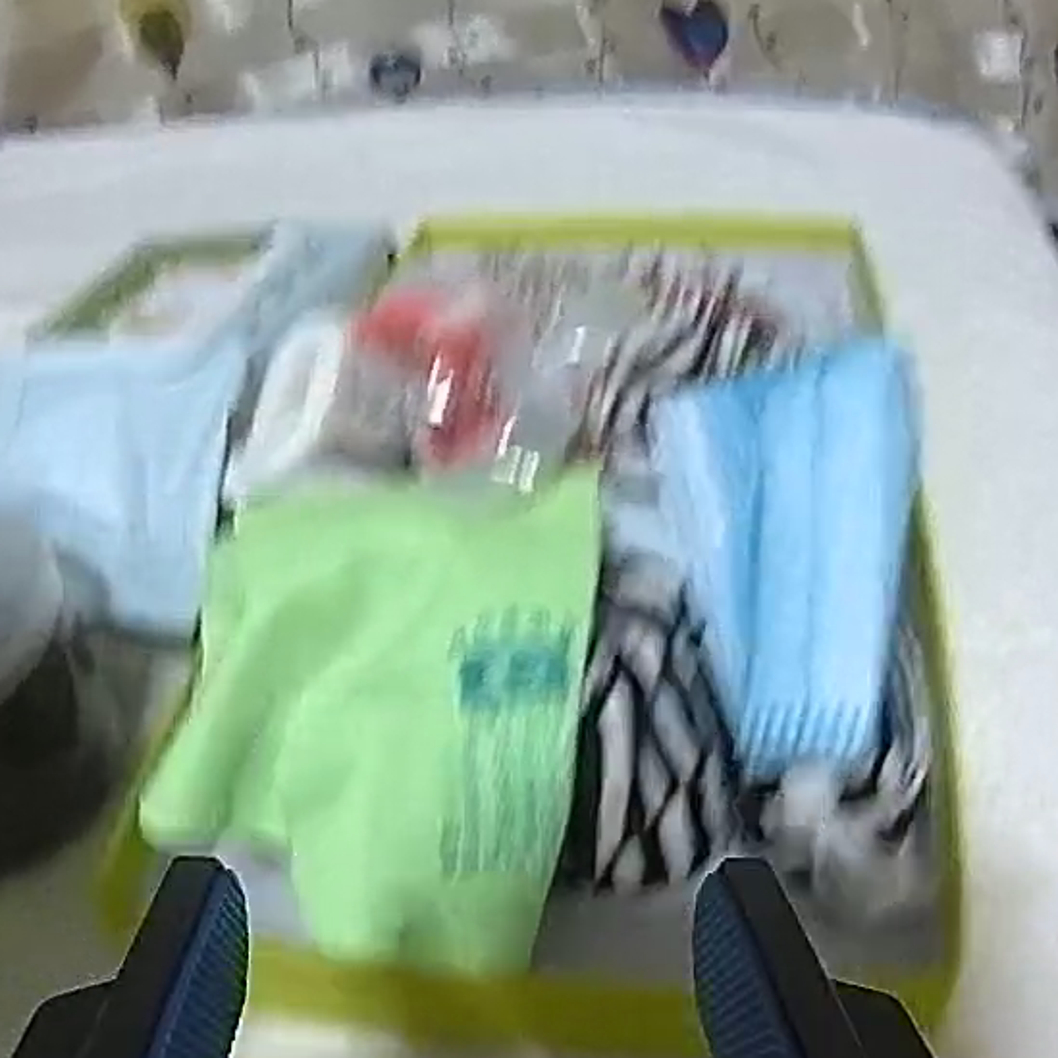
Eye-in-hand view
Which half of the photo could you skip when looking for the blue face mask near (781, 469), left or right? Answer: Left
If the robot turned its wrist camera as little as possible so that the blue face mask just slipped out of view, would it turn left or right? Answer: Left
